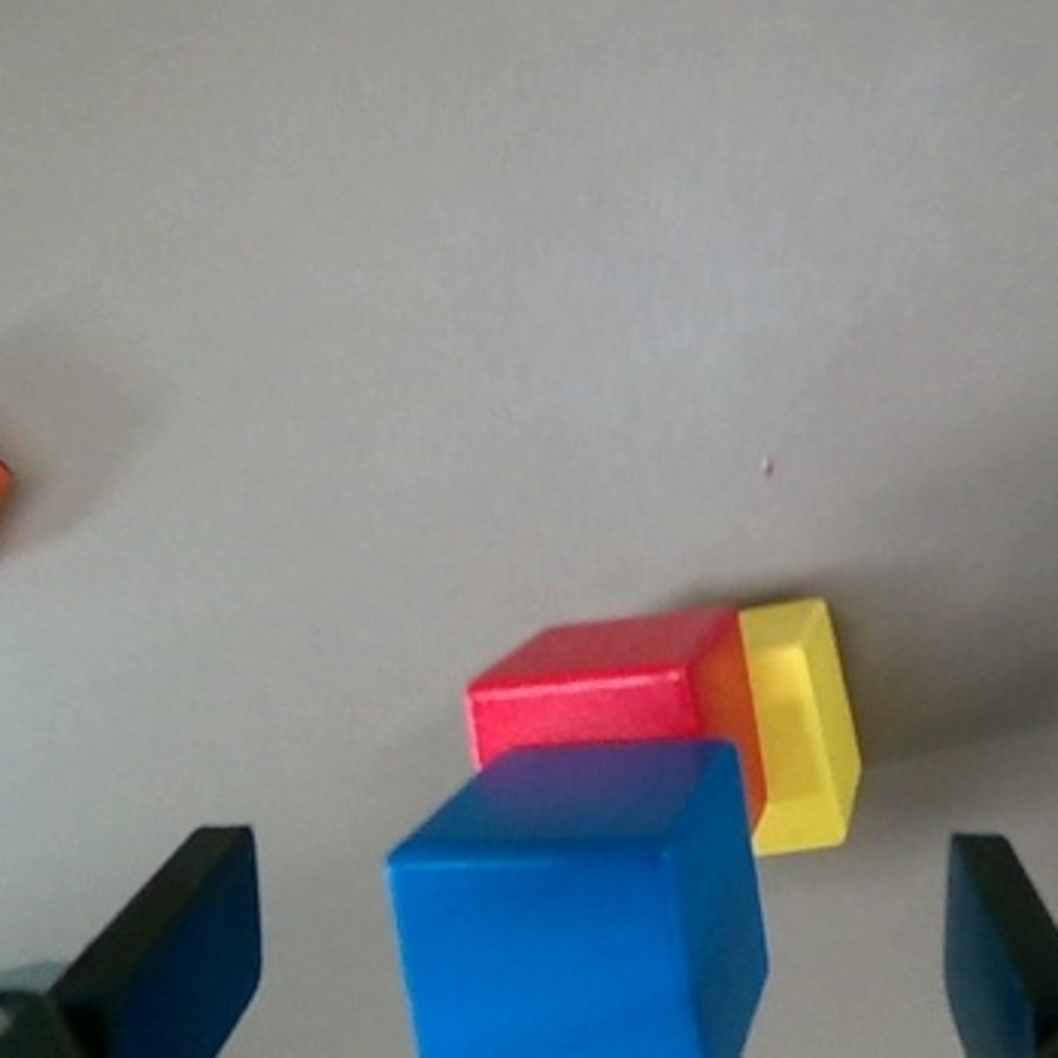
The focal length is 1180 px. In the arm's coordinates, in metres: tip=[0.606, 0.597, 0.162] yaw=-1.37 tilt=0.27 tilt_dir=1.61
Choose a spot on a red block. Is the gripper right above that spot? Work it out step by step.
Red block: at (647, 677)
Going straight down, the gripper lands at: (661, 805)
Gap right in the picture ≈ -0.016 m
Gap up in the picture ≈ 0.008 m
Picture right, in the arm's axes = (cos(yaw), sin(yaw)) = (cos(-1.37), sin(-1.37)) = (0.199, -0.980)
Picture up, in the arm's axes = (-sin(yaw), cos(yaw)) = (0.980, 0.199)
Move = gap right · picture right + gap up · picture up = -0.016 · (0.199, -0.980) + 0.008 · (0.980, 0.199) = (0.005, 0.017) m
Goal = tip + move = (0.606, 0.597) + (0.005, 0.017) = (0.611, 0.614) m
Length of the move = √(0.005² + 0.017²) = 0.018 m
Lined up (within 0.02 m)? 0.018 < 0.02, so yes
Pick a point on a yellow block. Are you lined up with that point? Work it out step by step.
Yellow block: at (810, 744)
Going straight down, the gripper lands at: (661, 805)
Gap right in the picture ≈ 0.008 m
Gap up in the picture ≈ -0.020 m (measured parallel to the ground, though from here the point appears above the landing spot)
Picture right, in the arm's axes = (cos(yaw), sin(yaw)) = (cos(-1.37), sin(-1.37)) = (0.199, -0.980)
Picture up, in the arm's axes = (-sin(yaw), cos(yaw)) = (0.980, 0.199)
Move = gap right · picture right + gap up · picture up = 0.008 · (0.199, -0.980) + (-0.020) · (0.980, 0.199) = (-0.018, -0.012) m
Goal = tip + move = (0.606, 0.597) + (-0.018, -0.012) = (0.588, 0.585) m
Length of the move = √((-0.018)² + (-0.012)²) = 0.022 m
Lined up (within 0.02 m)? 0.022 ≥ 0.02, so no
